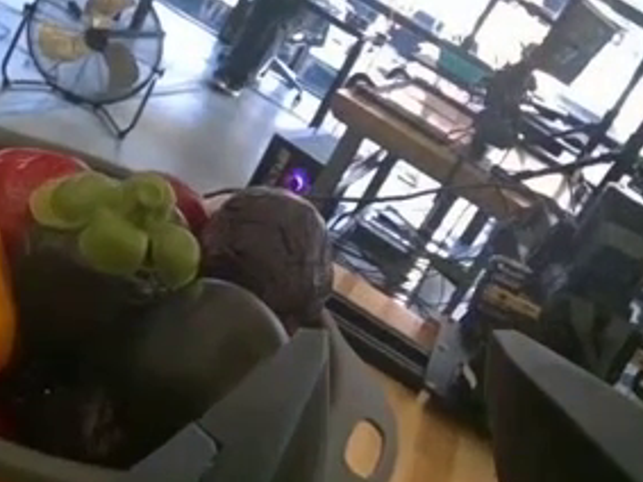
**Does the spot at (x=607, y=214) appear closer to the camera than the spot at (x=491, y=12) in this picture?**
Yes

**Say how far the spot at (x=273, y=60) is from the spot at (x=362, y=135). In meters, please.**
2.43

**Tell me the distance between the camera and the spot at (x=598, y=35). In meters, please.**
3.18

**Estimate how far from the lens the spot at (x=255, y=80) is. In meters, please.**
4.33

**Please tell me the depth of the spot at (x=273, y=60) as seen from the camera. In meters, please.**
4.31

